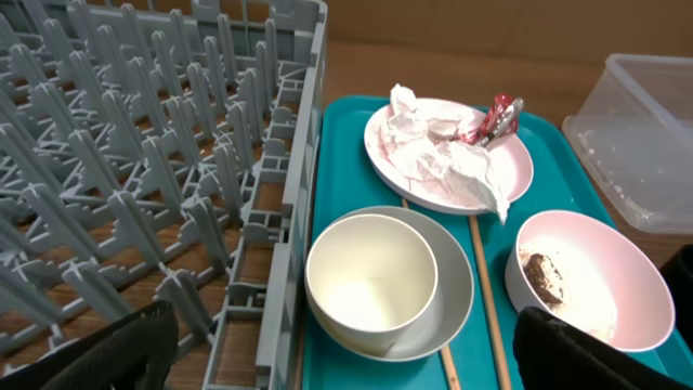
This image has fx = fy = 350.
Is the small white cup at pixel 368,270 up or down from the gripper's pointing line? down
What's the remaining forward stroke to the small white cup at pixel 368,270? 10.6 centimeters
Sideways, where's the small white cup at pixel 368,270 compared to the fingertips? right 1.4 centimeters
